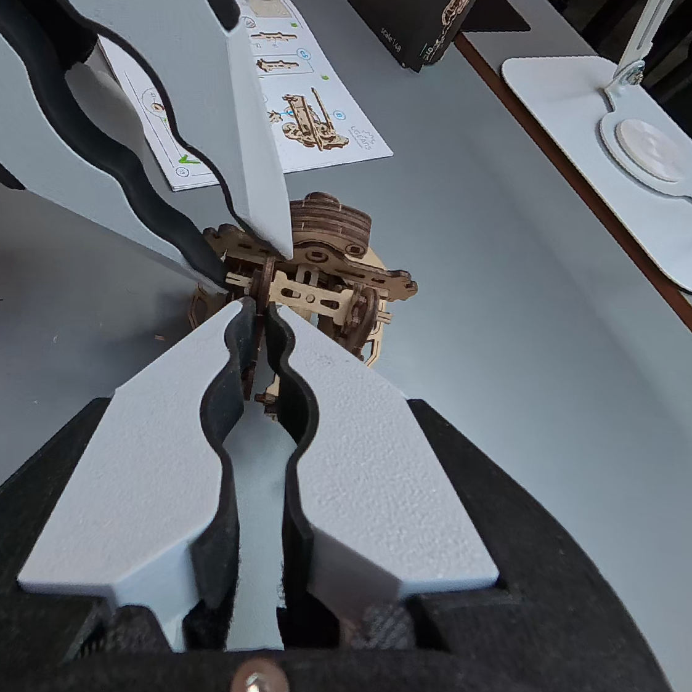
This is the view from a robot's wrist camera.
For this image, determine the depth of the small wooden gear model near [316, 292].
15.4 cm.
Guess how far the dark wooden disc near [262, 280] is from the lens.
14.6 cm.
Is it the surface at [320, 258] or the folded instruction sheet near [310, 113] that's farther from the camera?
The folded instruction sheet near [310, 113].
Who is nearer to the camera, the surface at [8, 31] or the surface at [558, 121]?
The surface at [8, 31].
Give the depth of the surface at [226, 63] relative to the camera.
10.5 cm.
